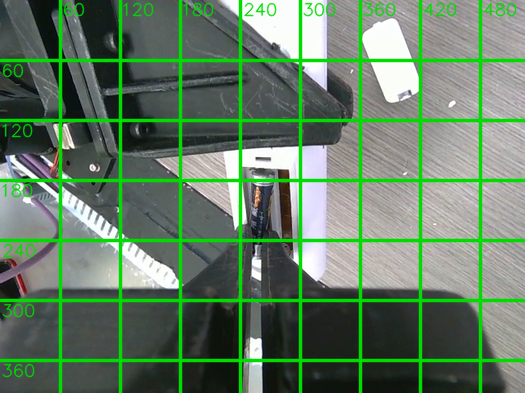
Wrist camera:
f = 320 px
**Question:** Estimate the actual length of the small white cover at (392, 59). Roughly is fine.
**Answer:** About 62 mm.

